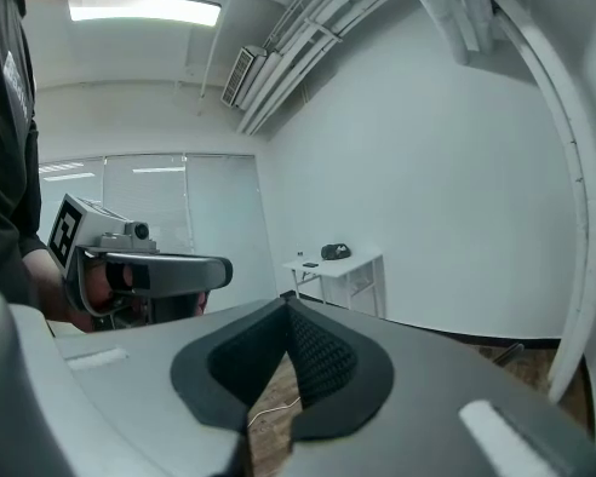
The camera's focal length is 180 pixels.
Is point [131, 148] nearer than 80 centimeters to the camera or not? no
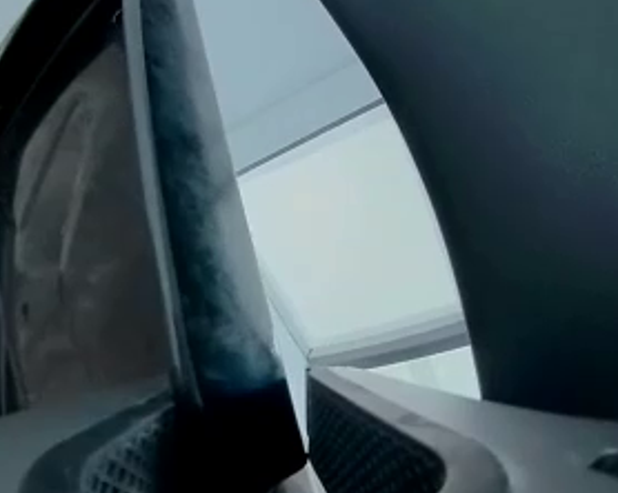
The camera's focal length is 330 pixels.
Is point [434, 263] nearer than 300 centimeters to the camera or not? yes
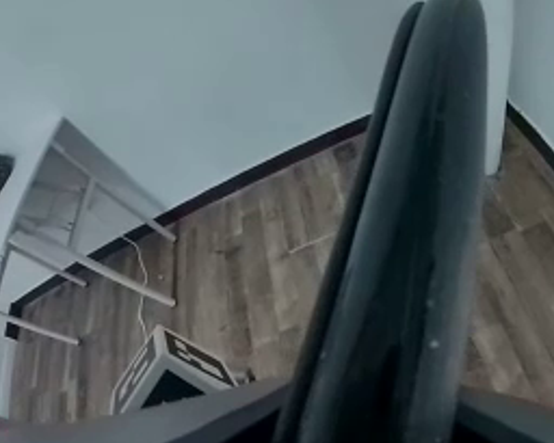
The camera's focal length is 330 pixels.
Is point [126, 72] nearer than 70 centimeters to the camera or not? no
